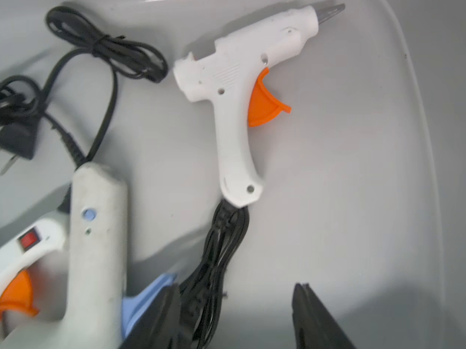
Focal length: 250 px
Q1. Relative distance to fingertips: is the plug at (10, 141) or the hot melt glue gun at (238, 90) closer?
A1. the hot melt glue gun

